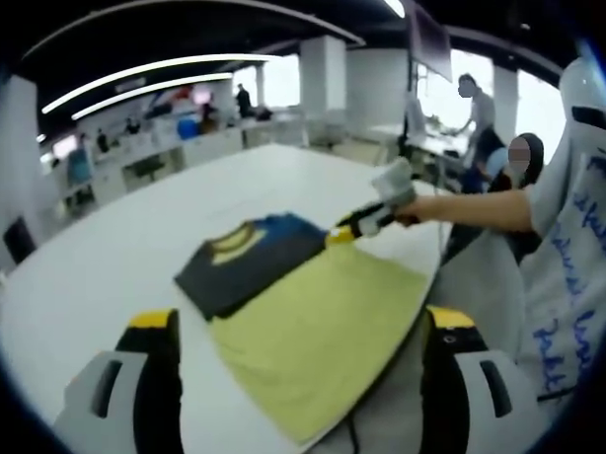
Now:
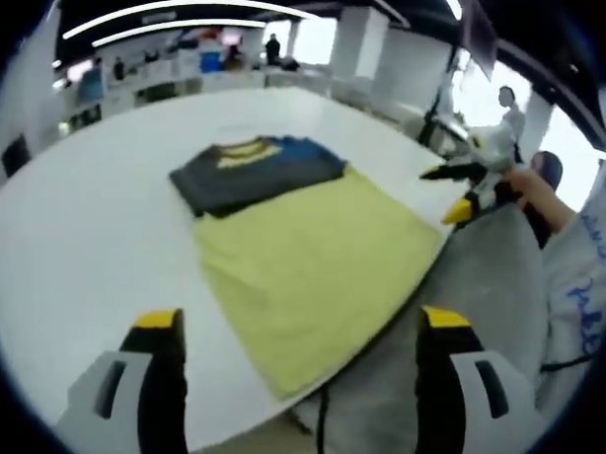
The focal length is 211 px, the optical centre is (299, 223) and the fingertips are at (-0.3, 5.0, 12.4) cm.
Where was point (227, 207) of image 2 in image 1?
[231, 307]
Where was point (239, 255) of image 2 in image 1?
[249, 348]
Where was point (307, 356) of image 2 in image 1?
[317, 411]
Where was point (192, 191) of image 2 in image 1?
[198, 295]
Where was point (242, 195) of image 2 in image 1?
[241, 293]
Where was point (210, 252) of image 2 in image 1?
[227, 351]
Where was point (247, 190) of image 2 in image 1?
[244, 286]
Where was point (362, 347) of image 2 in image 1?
[365, 392]
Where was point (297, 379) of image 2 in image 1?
[312, 427]
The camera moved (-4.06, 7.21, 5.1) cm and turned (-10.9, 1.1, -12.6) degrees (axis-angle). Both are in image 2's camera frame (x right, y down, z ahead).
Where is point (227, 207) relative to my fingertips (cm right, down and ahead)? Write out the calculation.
In image 1: (231, 307)
Lens distortion: too large to triangulate
Depth by eye ≈ 28.7 cm
Right of the camera ≈ -10.2 cm
Down from the camera ≈ -2.2 cm
Offset = (right, down, depth) - fingertips = (-10.2, -2.2, 28.7) - (-0.3, 5.0, 12.4) = (-9.9, -7.2, 16.3) cm
Would closing now pinch that exact spot? no
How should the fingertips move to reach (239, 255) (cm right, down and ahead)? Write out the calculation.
In image 1: (249, 348)
Lens distortion: too large to triangulate
Depth by eye ≈ 24.2 cm
Right of the camera ≈ -7.1 cm
Down from the camera ≈ 3.8 cm
Offset = (right, down, depth) - fingertips = (-7.1, 3.8, 24.2) - (-0.3, 5.0, 12.4) = (-6.8, -1.2, 11.8) cm
Would closing now pinch that exact spot? no
